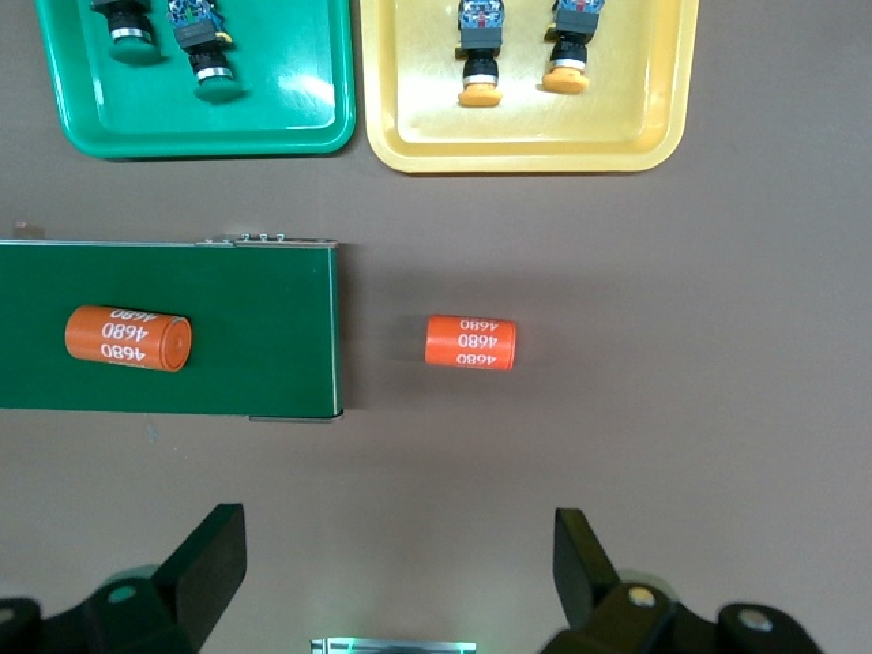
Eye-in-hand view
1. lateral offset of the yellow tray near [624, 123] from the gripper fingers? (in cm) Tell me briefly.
For the yellow tray near [624, 123]: 17.7 cm to the right.
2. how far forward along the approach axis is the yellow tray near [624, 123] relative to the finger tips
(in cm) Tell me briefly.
About 32.1 cm, forward only.
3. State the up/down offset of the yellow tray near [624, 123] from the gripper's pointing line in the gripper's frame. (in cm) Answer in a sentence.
Moving 20.5 cm up aligns it.
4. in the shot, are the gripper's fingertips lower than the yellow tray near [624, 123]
Yes.
